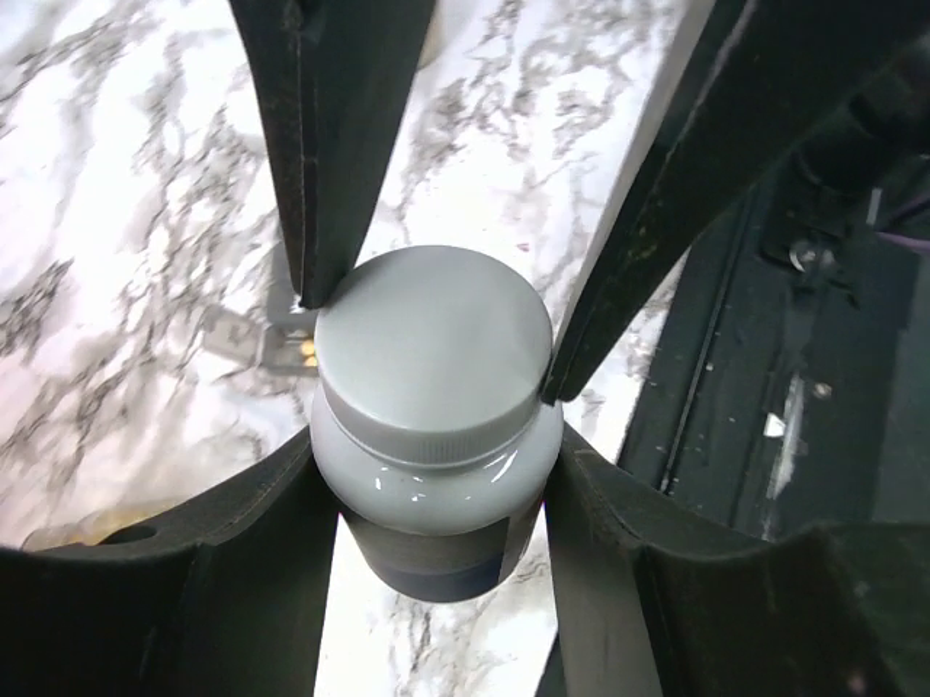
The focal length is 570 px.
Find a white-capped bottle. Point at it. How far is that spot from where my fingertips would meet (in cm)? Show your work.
Where the fingertips would meet: at (444, 427), depth ≈ 14.9 cm
White-capped bottle: at (438, 439), depth ≈ 8.4 cm
Ahead = object depth − fingertip depth = 8.4 − 14.9 = -6.5 cm
Right of the fingertips ≈ 0.2 cm
Down from the fingertips ≈ -0.6 cm
Distance = √(ahead² + right² + down²) = √((-6.5)² + 0.2² + (-0.6)²) = 6.5 cm
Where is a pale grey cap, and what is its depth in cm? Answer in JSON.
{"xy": [433, 334], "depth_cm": 9.1}
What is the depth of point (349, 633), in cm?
31.2
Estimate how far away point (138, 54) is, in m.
0.428
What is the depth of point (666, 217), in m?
0.061
